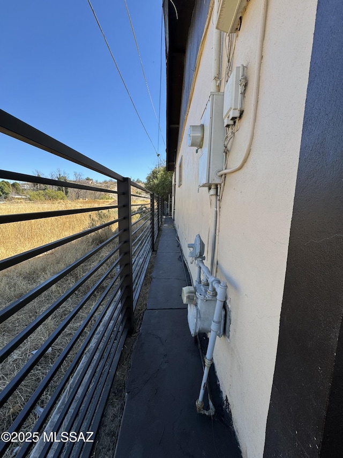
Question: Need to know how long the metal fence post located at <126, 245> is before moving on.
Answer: Approx. 1.39 m

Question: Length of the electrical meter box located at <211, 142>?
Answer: Approx. 0.66 m

